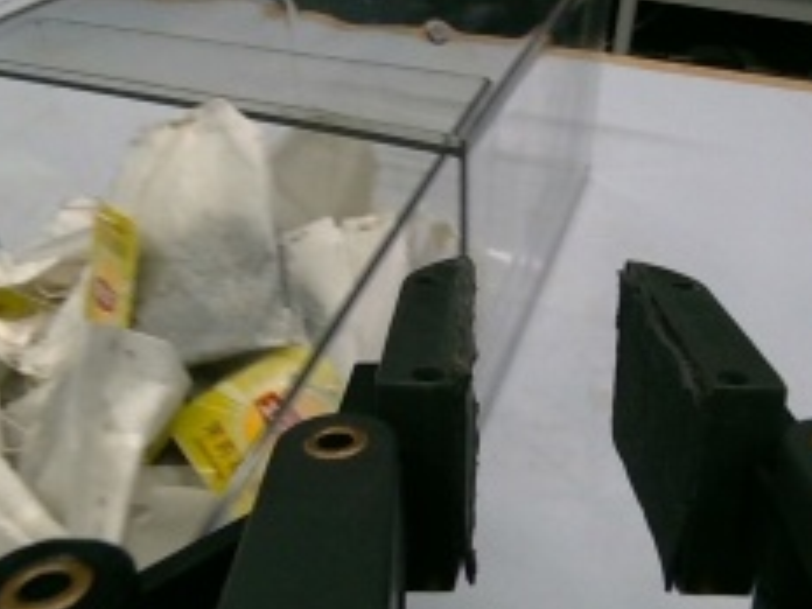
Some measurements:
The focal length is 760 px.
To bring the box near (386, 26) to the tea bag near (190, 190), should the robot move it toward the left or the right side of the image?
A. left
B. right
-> A
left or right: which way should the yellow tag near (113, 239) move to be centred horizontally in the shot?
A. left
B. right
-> B
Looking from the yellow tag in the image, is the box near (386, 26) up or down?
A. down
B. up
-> B
